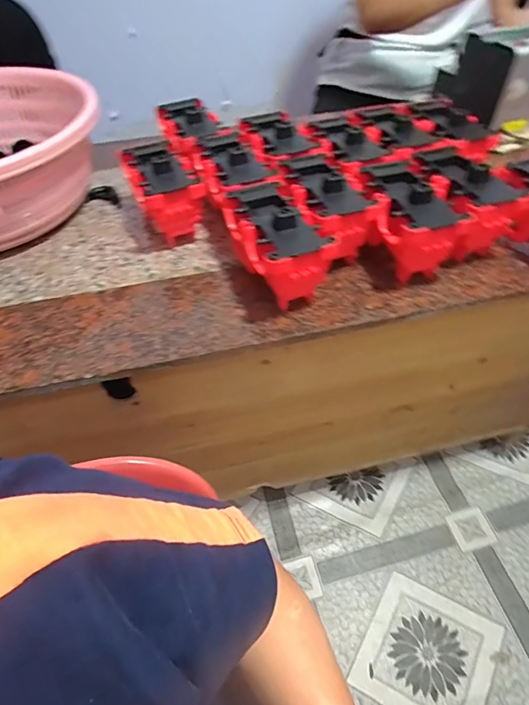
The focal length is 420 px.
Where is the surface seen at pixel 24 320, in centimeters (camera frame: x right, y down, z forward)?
(-28.1, -3.8, 48.7)

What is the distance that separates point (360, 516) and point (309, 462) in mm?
212

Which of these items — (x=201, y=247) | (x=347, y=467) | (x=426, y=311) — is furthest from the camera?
(x=347, y=467)

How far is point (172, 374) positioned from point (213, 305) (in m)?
0.126

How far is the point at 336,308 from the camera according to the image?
48.2 centimetres

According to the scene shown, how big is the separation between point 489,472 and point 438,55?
3.280ft

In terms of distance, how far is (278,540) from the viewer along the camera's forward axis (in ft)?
3.035

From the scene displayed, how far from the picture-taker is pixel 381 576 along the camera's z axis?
34.23 inches

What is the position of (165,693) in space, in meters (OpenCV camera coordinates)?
(-0.035, 0.122, 0.149)

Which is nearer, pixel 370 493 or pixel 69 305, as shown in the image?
pixel 69 305

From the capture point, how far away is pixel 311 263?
425 millimetres

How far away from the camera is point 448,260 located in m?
0.523

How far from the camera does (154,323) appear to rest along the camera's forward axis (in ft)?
1.565

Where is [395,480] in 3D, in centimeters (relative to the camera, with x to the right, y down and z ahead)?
(31.5, 30.8, 100.0)

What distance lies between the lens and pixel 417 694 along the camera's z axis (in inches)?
29.54

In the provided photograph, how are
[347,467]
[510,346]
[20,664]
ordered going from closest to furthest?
[20,664]
[510,346]
[347,467]

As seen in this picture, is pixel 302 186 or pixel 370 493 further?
pixel 370 493

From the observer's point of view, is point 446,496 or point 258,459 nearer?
point 258,459

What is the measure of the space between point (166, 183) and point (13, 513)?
50.2cm

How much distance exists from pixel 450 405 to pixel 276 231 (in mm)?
583

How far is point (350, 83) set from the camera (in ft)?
3.470

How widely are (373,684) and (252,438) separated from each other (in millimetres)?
503

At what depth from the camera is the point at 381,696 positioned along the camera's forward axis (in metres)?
0.750
